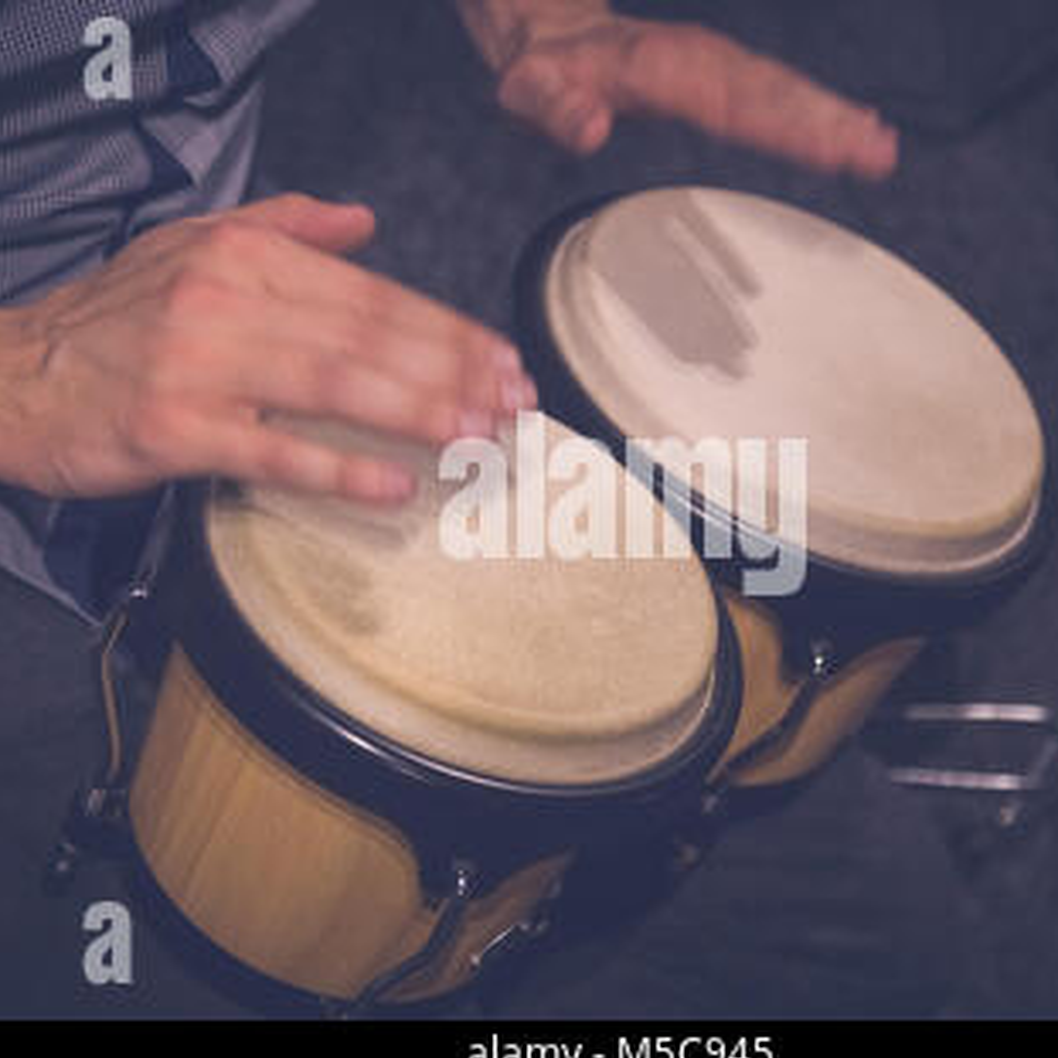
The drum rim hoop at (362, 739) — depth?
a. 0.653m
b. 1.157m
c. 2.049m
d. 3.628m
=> a.
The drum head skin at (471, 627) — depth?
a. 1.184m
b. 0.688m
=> b.
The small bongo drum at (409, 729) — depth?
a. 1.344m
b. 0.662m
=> b.
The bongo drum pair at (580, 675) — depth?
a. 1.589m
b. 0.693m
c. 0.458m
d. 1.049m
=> b.
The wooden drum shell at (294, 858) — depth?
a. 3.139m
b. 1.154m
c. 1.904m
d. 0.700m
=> d.
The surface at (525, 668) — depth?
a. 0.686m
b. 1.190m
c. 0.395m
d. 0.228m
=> a.
